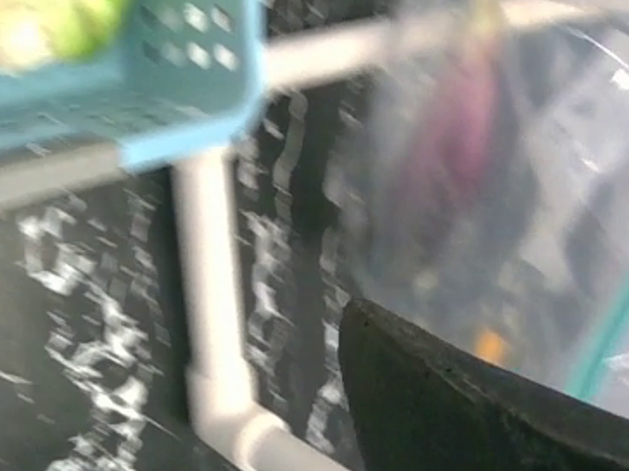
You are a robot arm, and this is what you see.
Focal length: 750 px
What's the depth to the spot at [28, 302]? From where the picture was taken, the spot at [28, 302] is about 32.4 centimeters away.
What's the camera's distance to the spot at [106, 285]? The spot at [106, 285] sits 35.4 centimeters from the camera.
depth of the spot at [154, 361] The spot at [154, 361] is at a depth of 38.8 centimeters.
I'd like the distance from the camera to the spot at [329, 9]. The distance from the camera to the spot at [329, 9] is 41.9 centimeters.
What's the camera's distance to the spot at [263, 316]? The spot at [263, 316] has a depth from the camera of 44.0 centimeters.
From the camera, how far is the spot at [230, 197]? The z-distance from the camera to the spot at [230, 197] is 39.9 centimeters.
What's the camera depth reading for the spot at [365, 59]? The spot at [365, 59] lies at roughly 41.3 centimeters from the camera.
